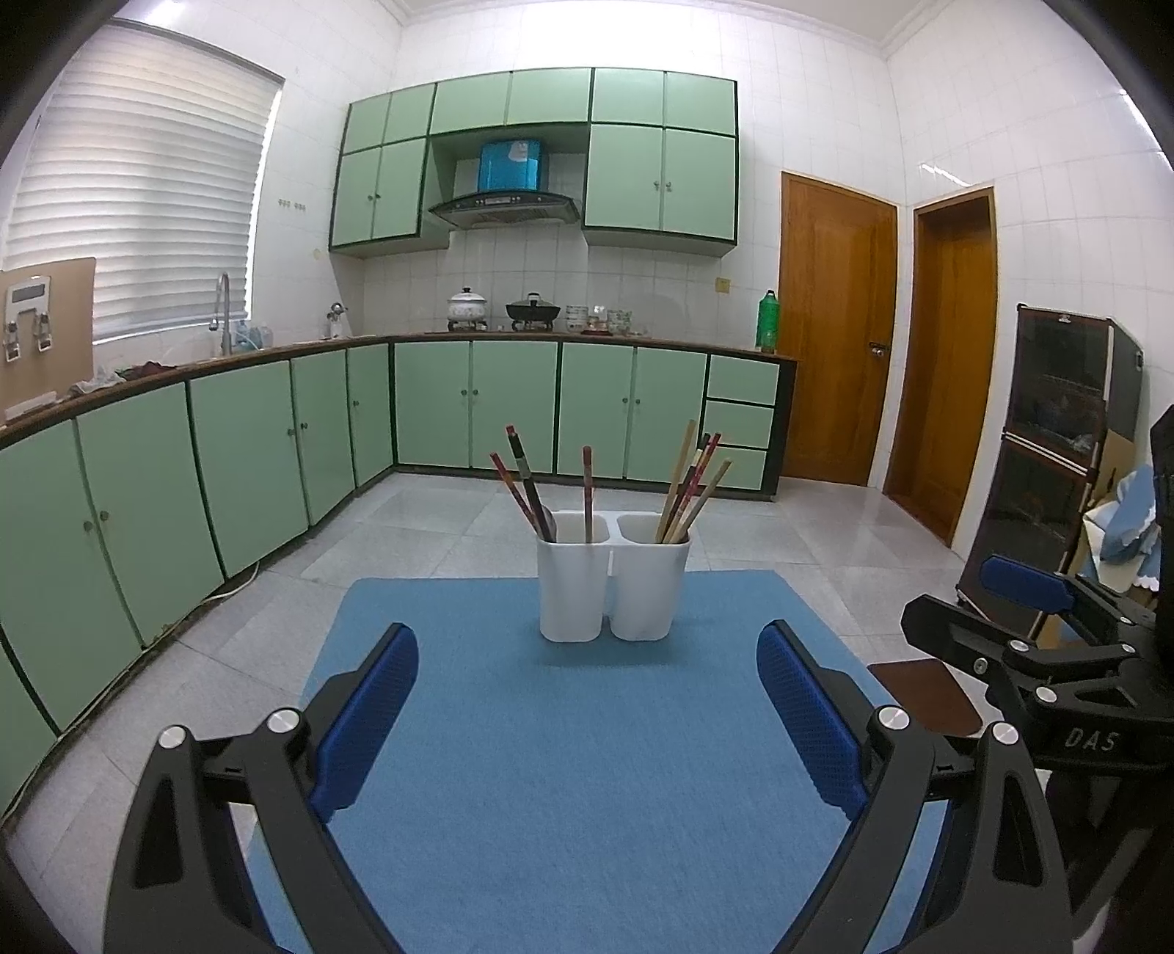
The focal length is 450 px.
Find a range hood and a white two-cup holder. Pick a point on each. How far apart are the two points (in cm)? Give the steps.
Range hood: pixel (507, 210), depth ≈ 202.0 cm
White two-cup holder: pixel (613, 580), depth ≈ 43.5 cm
Offset in the image plane ≈ 167.6 cm
Depth offset = 202.0 − 43.5 = 158.5 cm
Total distance = √(offset in the image plane² + depth offset²) = √(167.6² + 158.5²) = 230.7 cm
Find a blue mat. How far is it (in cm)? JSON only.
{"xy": [588, 771], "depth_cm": 30.2}
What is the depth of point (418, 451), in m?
2.389
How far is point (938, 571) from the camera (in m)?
1.618
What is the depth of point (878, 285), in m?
2.245
